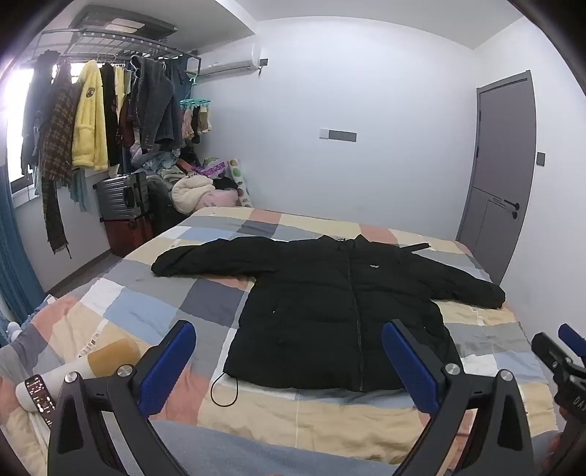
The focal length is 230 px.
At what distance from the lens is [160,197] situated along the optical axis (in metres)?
1.77

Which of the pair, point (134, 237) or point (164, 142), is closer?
point (164, 142)

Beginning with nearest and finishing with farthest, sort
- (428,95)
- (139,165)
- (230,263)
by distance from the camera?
(230,263) → (428,95) → (139,165)

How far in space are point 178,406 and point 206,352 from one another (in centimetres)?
15.8

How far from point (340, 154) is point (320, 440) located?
6.819ft

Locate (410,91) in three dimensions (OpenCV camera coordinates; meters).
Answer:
(1.080, -1.493, 1.423)

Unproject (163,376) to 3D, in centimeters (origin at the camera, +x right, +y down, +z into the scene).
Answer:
(-5.2, 4.9, 7.1)

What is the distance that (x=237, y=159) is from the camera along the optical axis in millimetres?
2122

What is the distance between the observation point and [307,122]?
5.973ft

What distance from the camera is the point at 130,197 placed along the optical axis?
4.955 ft

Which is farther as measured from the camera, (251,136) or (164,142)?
(251,136)

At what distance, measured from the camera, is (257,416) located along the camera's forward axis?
335mm

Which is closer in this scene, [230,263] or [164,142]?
[230,263]

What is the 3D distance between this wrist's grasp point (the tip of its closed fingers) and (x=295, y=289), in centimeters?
52.5

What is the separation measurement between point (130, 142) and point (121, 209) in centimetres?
59.7

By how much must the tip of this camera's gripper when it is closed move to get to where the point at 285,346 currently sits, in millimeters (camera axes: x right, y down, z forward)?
(-13, 160, 323)

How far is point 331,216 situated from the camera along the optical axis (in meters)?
2.19

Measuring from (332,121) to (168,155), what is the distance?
1591mm

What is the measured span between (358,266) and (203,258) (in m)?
0.55

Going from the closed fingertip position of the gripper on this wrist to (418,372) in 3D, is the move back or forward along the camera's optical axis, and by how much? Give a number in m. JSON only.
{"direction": "back", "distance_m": 0.061}

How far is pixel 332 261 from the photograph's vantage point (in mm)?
815

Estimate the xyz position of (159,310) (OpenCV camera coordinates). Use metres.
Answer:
(-0.391, 0.163, 0.568)

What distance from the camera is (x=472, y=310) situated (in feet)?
1.96

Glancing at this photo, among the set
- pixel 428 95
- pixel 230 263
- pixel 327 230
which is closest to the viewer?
pixel 230 263

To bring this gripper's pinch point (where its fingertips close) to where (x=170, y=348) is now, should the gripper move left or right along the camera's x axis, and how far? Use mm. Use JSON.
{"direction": "left", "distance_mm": 52}

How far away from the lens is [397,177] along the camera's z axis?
184.5 centimetres

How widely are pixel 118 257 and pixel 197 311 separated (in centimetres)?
196.3
